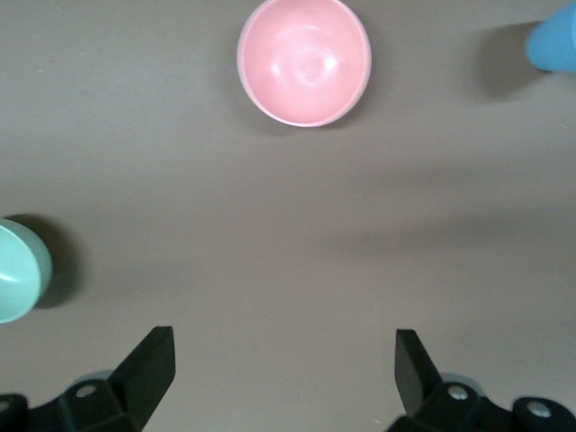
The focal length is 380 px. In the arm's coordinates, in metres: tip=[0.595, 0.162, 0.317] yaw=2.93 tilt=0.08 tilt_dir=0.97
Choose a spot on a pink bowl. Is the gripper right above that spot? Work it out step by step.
Pink bowl: pixel (303, 48)
Going straight down, the gripper lands at: (310, 200)
Gap right in the image ≈ -0.005 m
Gap up in the image ≈ 0.178 m
Image right, in the arm's axes = (cos(yaw), sin(yaw)) = (cos(2.93), sin(2.93)) = (-0.978, 0.210)
Image up, in the arm's axes = (-sin(yaw), cos(yaw)) = (-0.210, -0.978)
Move = gap right × image right + gap up × image up = -0.005 × (-0.978, 0.210) + 0.178 × (-0.210, -0.978) = (-0.032, -0.175) m
New position = tip + move = (0.595, 0.162) + (-0.032, -0.175) = (0.563, -0.013) m
Length of the move = √((-0.032)² + (-0.175)²) = 0.178 m
Lined up (within 0.02 m)? 0.178 ≥ 0.02, so no
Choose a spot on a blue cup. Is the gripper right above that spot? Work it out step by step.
Blue cup: pixel (559, 44)
Going straight down, the gripper lands at: (310, 200)
Gap right in the image ≈ 0.246 m
Gap up in the image ≈ 0.168 m
Image right, in the arm's axes = (cos(yaw), sin(yaw)) = (cos(2.93), sin(2.93)) = (-0.978, 0.210)
Image up, in the arm's axes = (-sin(yaw), cos(yaw)) = (-0.210, -0.978)
Move = gap right × image right + gap up × image up = 0.246 × (-0.978, 0.210) + 0.168 × (-0.210, -0.978) = (-0.276, -0.113) m
New position = tip + move = (0.595, 0.162) + (-0.276, -0.113) = (0.319, 0.049) m
Length of the move = √((-0.276)² + (-0.113)²) = 0.298 m
Lined up (within 0.02 m)? 0.298 ≥ 0.02, so no
